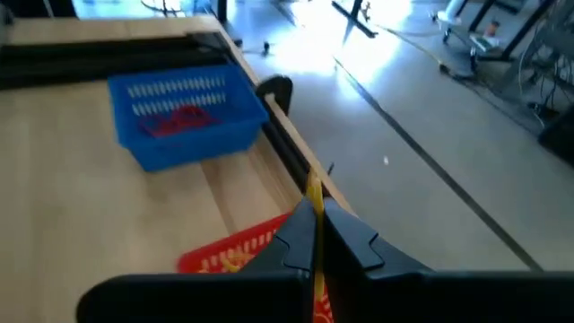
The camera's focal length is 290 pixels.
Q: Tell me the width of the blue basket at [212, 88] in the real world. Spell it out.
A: One hundred fifty-two millimetres.
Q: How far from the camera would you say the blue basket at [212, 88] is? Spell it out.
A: Three hundred ninety-one millimetres.
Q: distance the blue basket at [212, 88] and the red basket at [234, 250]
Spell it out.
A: Two hundred thirty-seven millimetres.
